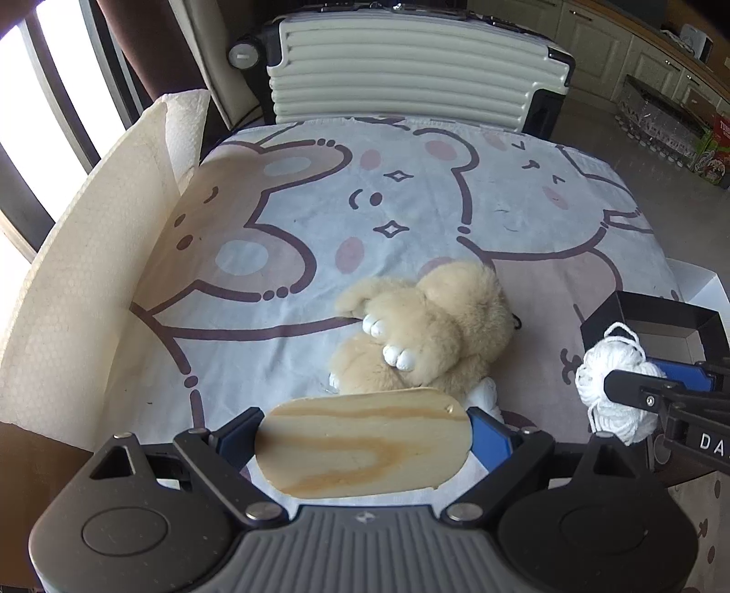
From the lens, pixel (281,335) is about 30.4 cm away.
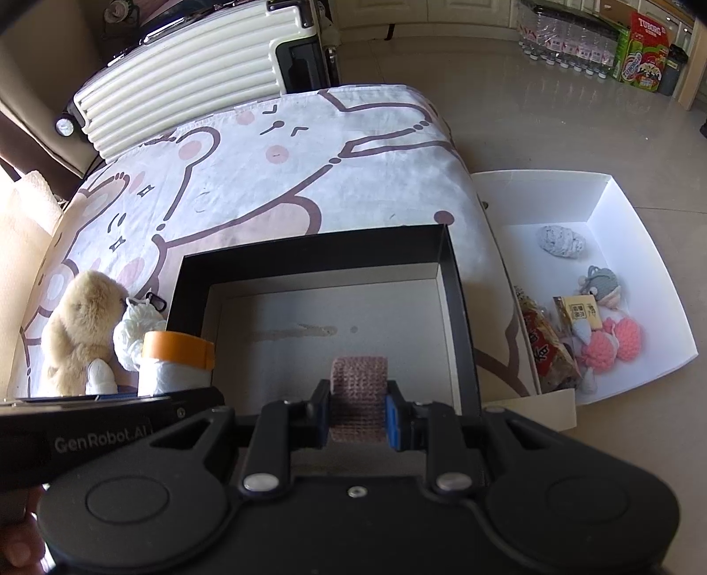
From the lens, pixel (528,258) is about 44.8 cm away.
